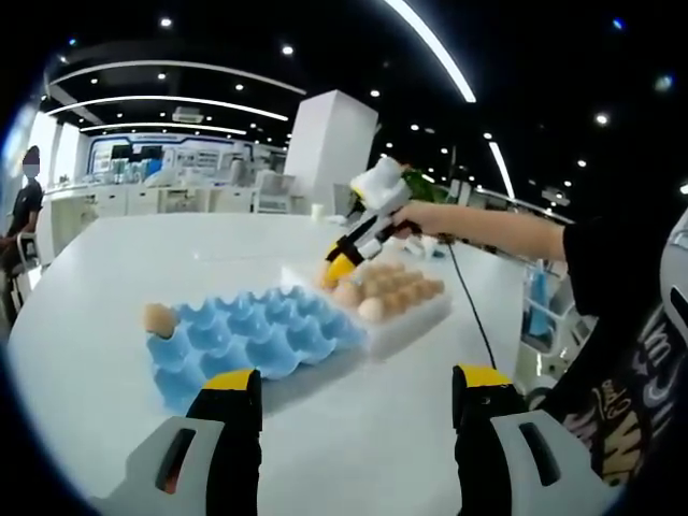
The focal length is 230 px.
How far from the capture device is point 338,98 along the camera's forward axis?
2.950m

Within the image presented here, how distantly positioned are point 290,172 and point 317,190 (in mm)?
783

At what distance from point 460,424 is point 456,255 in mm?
1172

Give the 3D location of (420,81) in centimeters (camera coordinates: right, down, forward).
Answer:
(100.0, -265.5, 242.5)

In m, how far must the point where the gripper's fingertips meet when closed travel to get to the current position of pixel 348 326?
0.160

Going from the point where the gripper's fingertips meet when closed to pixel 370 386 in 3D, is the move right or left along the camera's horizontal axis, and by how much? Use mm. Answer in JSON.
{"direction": "right", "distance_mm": 23}

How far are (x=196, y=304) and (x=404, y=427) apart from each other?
320 millimetres

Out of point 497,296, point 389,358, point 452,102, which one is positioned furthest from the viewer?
point 452,102

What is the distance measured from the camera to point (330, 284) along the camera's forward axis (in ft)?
1.191

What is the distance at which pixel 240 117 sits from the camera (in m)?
4.639

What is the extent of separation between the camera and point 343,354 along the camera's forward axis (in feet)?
0.886

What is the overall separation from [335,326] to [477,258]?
3.885ft

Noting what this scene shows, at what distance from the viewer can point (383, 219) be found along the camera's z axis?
0.342 m

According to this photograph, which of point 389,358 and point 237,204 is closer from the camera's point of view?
point 389,358

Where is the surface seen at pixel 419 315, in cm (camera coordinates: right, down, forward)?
(11.0, 8.4, 35.3)

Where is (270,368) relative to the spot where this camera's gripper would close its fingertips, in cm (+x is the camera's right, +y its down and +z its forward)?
(-7.3, 4.7, 6.3)

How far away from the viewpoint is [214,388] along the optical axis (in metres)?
0.077

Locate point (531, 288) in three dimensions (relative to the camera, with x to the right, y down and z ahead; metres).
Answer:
(0.989, 0.138, 0.968)

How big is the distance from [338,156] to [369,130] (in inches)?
34.18

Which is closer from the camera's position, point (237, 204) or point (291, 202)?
point (237, 204)

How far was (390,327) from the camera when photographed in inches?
11.81

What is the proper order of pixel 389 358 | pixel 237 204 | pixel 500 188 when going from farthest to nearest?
pixel 500 188 → pixel 237 204 → pixel 389 358

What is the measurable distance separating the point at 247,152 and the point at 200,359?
7029mm

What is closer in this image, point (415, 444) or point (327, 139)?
point (415, 444)

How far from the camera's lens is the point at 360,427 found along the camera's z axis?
6.73 inches

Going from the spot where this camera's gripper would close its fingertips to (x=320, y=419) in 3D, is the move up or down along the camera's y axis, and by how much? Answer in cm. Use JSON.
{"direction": "down", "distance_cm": 9.2}

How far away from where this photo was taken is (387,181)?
0.315 meters
